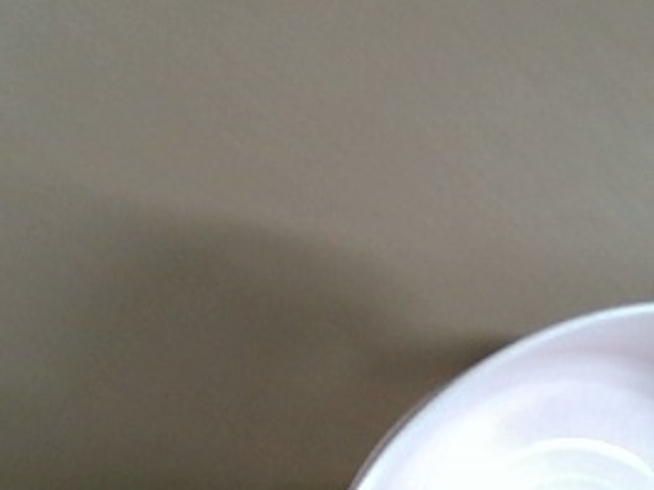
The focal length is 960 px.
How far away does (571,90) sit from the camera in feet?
0.946

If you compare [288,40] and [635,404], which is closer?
[635,404]

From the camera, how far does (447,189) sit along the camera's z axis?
287 millimetres

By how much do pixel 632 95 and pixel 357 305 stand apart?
0.343ft

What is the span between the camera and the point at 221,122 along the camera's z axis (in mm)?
278

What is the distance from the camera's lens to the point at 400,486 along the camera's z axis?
19.7 centimetres

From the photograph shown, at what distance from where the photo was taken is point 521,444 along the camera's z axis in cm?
20.3

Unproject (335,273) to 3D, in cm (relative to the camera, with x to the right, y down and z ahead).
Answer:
(0.3, 0.9, 28.6)

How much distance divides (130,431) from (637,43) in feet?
0.626

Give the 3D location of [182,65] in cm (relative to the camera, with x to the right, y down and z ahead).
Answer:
(-4.0, -5.0, 27.6)

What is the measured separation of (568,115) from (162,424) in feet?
0.500

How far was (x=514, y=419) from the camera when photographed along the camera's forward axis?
0.202 meters

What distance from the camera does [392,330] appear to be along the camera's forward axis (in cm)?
29.0

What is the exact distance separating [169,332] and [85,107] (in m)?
0.068

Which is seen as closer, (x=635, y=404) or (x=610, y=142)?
(x=635, y=404)

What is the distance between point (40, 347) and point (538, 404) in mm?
149

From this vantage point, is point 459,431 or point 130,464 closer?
point 459,431

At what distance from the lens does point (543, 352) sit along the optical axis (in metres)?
0.192

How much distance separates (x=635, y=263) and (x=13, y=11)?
0.640 feet

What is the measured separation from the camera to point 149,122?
276 mm

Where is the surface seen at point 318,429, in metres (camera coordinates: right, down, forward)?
(-0.002, 0.056, 0.290)
